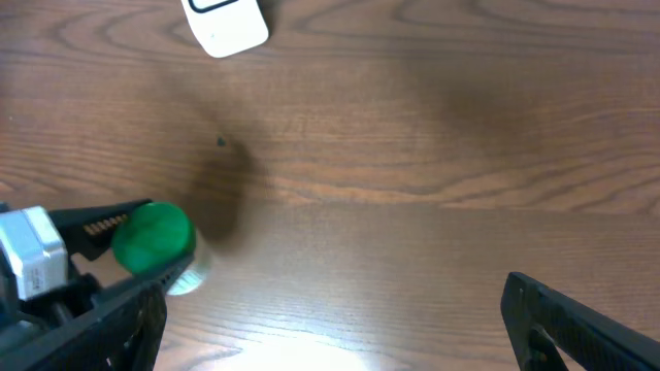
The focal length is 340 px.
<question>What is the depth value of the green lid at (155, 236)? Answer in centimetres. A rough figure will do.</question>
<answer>~30 centimetres</answer>
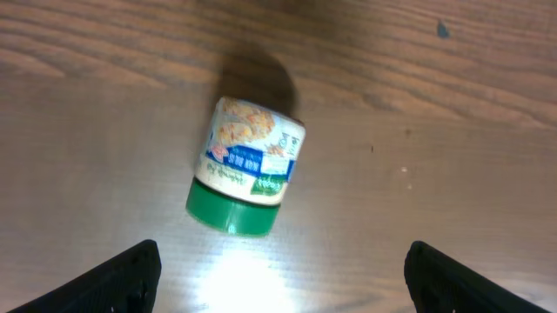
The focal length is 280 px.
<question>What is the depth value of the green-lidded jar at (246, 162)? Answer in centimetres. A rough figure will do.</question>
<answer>~17 centimetres</answer>
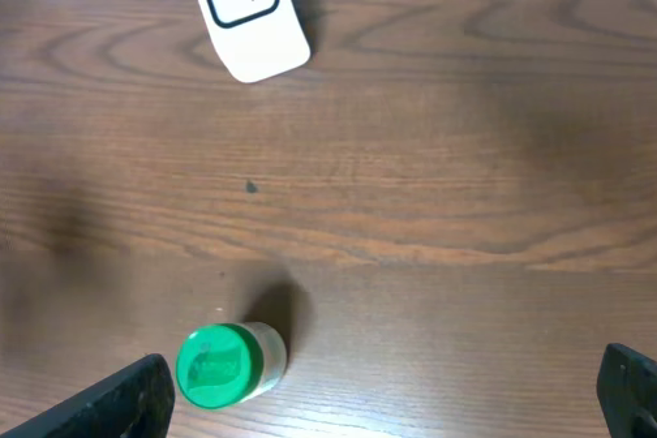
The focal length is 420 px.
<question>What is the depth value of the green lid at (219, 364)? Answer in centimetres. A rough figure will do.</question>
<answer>~32 centimetres</answer>
